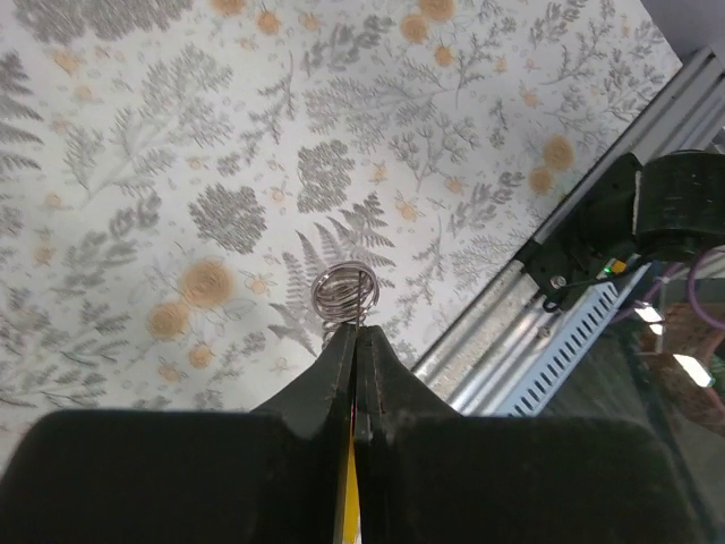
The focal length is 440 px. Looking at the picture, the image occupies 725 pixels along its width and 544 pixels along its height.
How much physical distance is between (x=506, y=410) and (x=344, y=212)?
25.3cm

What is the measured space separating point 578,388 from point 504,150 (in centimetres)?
27.1

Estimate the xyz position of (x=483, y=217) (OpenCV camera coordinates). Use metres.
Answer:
(0.119, -0.062, 0.444)

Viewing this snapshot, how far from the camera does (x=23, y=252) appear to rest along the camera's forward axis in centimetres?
32.2

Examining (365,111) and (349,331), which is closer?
(349,331)

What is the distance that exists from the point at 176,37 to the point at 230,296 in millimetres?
221

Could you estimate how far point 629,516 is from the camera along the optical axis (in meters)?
0.03

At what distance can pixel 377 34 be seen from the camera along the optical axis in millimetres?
421

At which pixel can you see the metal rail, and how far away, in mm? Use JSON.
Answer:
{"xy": [531, 329], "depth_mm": 454}

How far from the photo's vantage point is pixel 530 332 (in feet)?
1.49

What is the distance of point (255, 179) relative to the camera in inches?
14.87

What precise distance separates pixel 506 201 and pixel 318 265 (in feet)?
0.69

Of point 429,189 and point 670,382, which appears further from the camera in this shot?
point 670,382

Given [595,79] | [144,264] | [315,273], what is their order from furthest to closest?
[595,79] > [315,273] > [144,264]

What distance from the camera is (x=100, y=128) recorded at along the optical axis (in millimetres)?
343

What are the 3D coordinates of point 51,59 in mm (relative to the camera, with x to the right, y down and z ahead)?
(-242, -169, 336)

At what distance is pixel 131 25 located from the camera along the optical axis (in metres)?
0.35

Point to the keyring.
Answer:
(343, 290)

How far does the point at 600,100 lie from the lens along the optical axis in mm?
502
